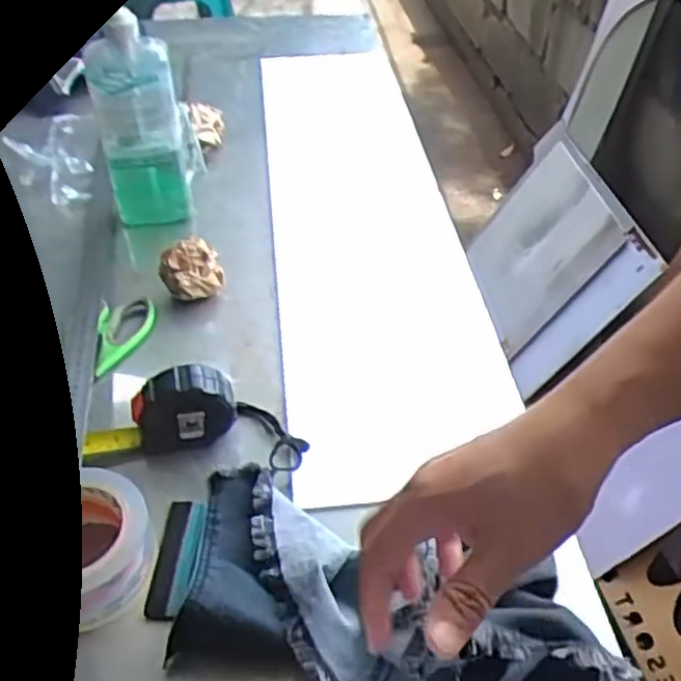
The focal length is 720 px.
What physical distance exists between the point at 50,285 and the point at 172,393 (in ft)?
1.02

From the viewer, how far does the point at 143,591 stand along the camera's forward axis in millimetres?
551

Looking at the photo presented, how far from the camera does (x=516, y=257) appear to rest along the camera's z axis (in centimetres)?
183.6

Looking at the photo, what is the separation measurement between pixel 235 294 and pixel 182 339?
0.08m

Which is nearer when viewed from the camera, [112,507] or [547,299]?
[112,507]

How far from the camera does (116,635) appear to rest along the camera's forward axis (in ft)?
1.74

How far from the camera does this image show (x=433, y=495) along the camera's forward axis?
351 mm

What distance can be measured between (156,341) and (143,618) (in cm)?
30.3

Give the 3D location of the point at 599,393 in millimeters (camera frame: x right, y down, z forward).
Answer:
(122, 25, 340)

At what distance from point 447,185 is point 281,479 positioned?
1.89m

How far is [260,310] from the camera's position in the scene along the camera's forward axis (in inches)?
31.09

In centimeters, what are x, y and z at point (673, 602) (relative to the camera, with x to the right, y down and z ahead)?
(58.8, 46.3, 127.9)

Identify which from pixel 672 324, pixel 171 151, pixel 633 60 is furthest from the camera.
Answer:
pixel 633 60

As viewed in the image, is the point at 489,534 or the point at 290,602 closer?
the point at 489,534

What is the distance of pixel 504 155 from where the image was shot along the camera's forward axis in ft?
8.53

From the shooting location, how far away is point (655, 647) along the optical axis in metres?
1.25

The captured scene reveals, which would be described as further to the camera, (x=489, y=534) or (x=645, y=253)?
(x=645, y=253)

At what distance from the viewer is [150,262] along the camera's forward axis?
0.90 metres

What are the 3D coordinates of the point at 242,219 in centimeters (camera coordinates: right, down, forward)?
(-12.3, -15.2, 91.0)

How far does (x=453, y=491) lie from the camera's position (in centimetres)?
34.8

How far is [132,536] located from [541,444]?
0.34 m

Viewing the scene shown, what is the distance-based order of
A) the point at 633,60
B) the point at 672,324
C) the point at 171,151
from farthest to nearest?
the point at 633,60 > the point at 171,151 > the point at 672,324

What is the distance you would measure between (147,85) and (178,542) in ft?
1.63
